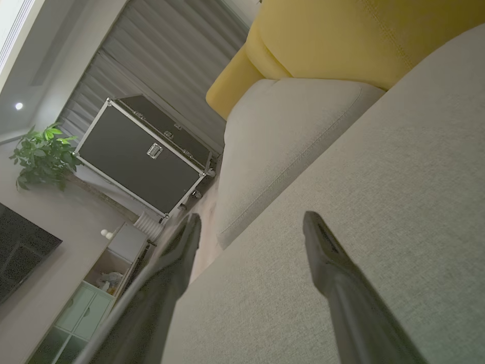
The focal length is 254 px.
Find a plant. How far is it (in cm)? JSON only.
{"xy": [42, 154], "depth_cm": 283.5}
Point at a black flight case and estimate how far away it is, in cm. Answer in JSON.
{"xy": [145, 154], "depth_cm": 257.7}
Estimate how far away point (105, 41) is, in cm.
307.2
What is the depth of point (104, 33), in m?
3.012
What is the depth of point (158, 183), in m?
2.723
